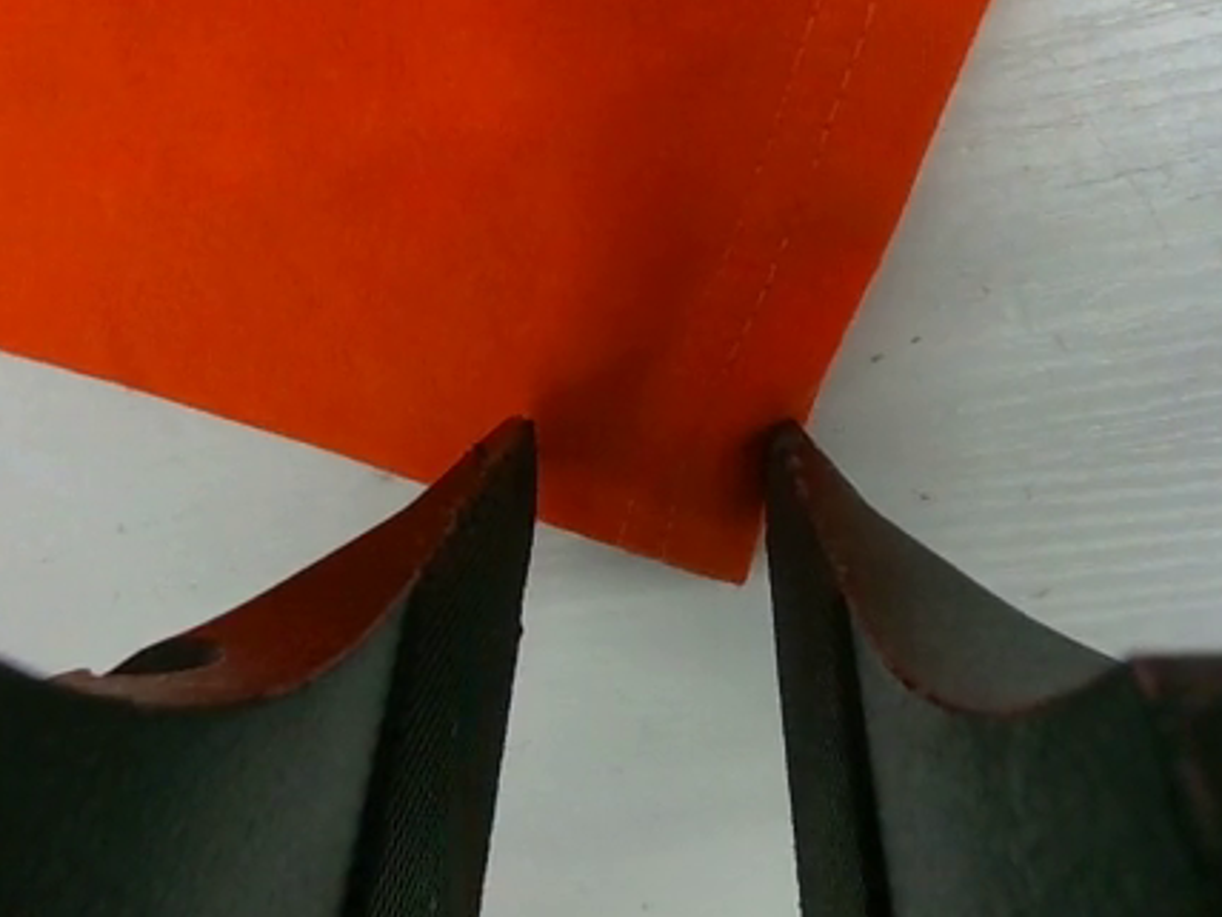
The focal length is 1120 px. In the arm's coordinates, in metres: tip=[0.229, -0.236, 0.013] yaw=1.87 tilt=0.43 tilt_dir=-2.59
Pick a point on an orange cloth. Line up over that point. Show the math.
Orange cloth: pixel (369, 41)
Where the gripper would land: (644, 481)
Error right in the picture: about -0.031 m
Error up in the picture: about 0.058 m
Picture right, in the arm's axes = (cos(yaw), sin(yaw)) = (cos(1.87), sin(1.87)) = (-0.295, 0.956)
Picture up, in the arm's axes = (-sin(yaw), cos(yaw)) = (-0.956, -0.295)
Move = error right * picture right + error up * picture up = -0.031 * (-0.295, 0.956) + 0.058 * (-0.956, -0.295) = (-0.046, -0.047) m
New position = tip + move = (0.229, -0.236) + (-0.046, -0.047) = (0.183, -0.283) m
Length of the move = sqrt((-0.046)^2 + (-0.047)^2) = 0.066 m
Lined up already (within 0.02 m)? 0.066 >= 0.02, so no
